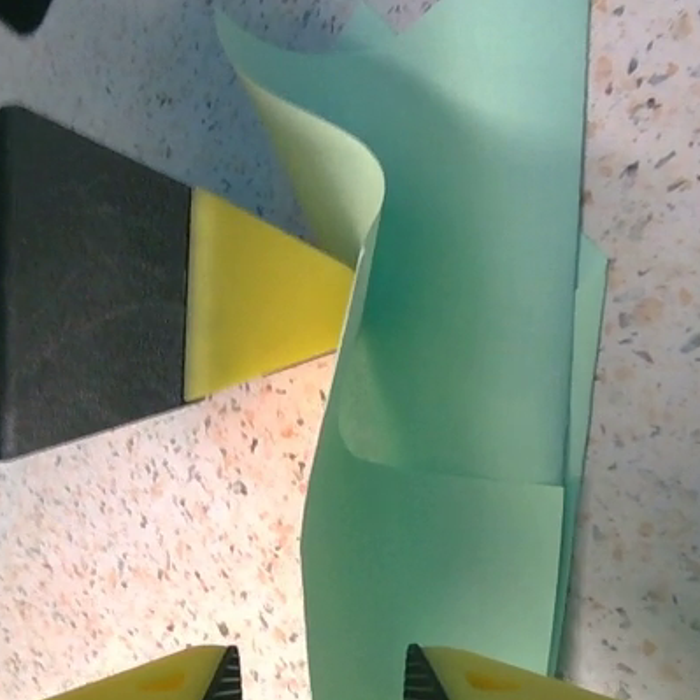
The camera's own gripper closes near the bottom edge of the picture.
Q: Give the vertical distance between the gripper's pointing direction and the green paper at [448, 460] in the hand-mounted camera view. [cm] Answer in JSON. Use signs: + is up.
A: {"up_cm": 0.6}
Q: How far left or right should I steer the arm to line up with the green paper at [448, 460], in cm? Answer in JSON. Count right as positive.
A: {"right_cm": 2.5}
Q: What's the along-axis gap between the gripper tips and the green paper at [448, 460], in cm? Answer in JSON.
A: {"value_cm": 5.1}
